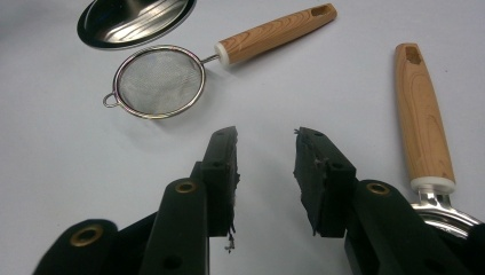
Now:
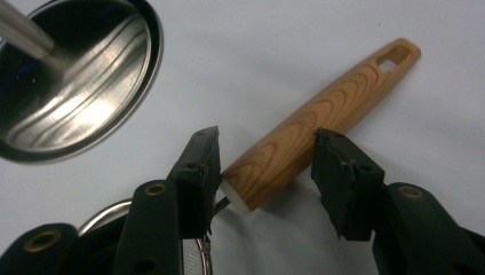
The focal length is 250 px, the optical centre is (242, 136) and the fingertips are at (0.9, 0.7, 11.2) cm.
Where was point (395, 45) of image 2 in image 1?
[324, 5]
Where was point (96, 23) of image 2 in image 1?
out of view
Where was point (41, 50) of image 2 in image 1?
out of view
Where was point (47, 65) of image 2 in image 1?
[128, 2]
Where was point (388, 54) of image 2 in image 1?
[319, 9]
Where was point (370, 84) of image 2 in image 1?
[304, 19]
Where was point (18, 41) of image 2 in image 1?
out of view
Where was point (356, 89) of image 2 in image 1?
[296, 20]
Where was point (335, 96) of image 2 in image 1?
[285, 20]
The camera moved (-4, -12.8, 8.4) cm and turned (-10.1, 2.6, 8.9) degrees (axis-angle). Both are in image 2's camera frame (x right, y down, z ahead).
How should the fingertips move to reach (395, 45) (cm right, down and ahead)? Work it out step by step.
In image 1: (324, 5)
Lens distortion: small
Without the rotation = (324, 5) rotated by (10.1, -2.6, -8.9) degrees = (294, -67)
Parallax in y = -67 - 45 = -112 px
Pixels from centre = -67 - 136 = -203 px
Depth = (focal length × move down - pixels from centre × move ahead) / parallax = (250 × (-12.8) - (-203) × 8.4) / (-112) = (-3200 - (-1705.2)) / (-112) = -1494.8 / (-112) = 13.3 cm
Right of the camera ≈ 8.3 cm
Down from the camera ≈ -4.9 cm
Offset = (right, down, depth) - fingertips = (8.3, -4.9, 13.3) - (0.9, 0.7, 11.2) = (7.4, -5.6, 2.1) cm
Would the fingertips close on that exact spot? no
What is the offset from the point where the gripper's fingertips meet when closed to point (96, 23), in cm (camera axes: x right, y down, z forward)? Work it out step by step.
In image 1: out of view, so can't triangulate
Depth by eye ≈ 18.1 cm
Right of the camera ≈ -10.7 cm
Down from the camera ≈ -8.3 cm
Offset = (right, down, depth) - fingertips = (-10.7, -8.3, 18.1) - (0.9, 0.7, 11.2) = (-11.6, -9.0, 6.9) cm
Would the fingertips close on that exact spot? no
